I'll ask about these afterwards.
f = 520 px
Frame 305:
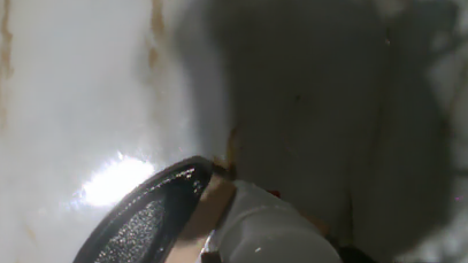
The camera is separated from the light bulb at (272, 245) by 7 in.
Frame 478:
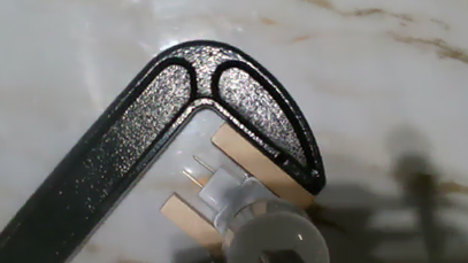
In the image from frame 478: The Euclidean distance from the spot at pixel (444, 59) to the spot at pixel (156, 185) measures 8 in.
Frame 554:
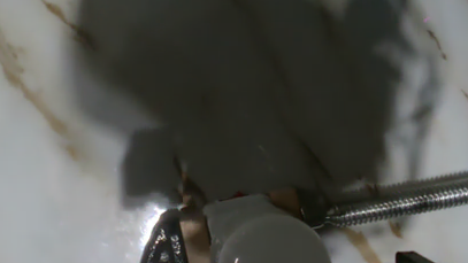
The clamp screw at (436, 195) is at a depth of 13 in.
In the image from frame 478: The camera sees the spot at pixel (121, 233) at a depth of 13 in.
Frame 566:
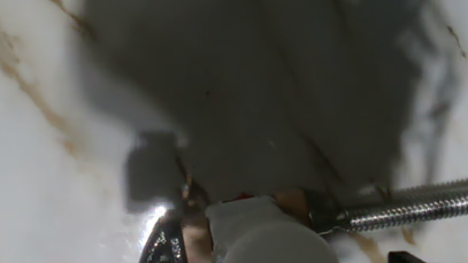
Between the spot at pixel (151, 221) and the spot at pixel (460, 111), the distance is 8 in.
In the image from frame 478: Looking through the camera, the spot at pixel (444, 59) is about 15 in away.
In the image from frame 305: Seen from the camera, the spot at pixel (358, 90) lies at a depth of 12 in.
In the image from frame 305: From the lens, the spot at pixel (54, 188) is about 12 in away.
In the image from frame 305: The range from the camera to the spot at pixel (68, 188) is 12 in.
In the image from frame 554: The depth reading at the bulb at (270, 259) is 8 in.
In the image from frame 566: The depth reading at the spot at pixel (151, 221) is 12 in.
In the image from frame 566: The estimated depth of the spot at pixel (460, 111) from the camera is 13 in.
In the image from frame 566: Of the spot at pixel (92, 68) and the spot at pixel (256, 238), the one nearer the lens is the spot at pixel (256, 238).
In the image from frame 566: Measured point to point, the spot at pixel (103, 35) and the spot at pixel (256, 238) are 6 in apart.
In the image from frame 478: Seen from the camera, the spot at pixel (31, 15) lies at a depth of 13 in.
